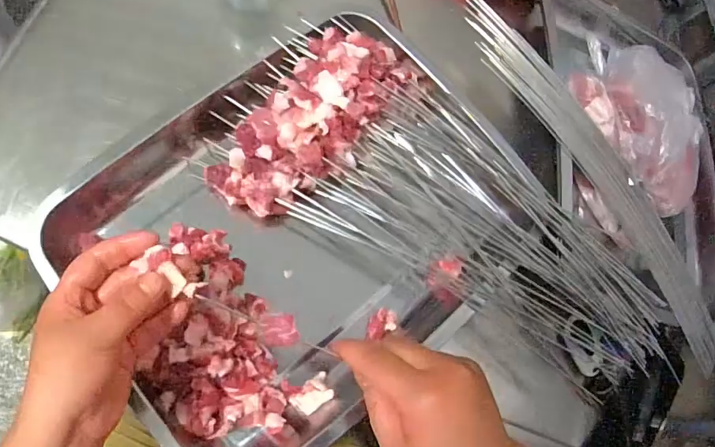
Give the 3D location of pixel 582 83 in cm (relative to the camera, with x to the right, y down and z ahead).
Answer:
(23.0, -13.5, 43.1)

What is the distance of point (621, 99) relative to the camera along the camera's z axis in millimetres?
417

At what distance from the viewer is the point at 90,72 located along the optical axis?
386mm

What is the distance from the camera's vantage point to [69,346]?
208 mm

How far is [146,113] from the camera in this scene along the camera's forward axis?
15.15 inches

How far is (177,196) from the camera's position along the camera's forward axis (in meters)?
0.370

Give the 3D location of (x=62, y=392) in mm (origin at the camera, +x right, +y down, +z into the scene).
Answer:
(-141, 85, 196)

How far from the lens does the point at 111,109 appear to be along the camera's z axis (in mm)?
377

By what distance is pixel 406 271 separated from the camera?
0.413m

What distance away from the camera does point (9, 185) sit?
1.104ft

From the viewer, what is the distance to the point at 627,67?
0.422 meters
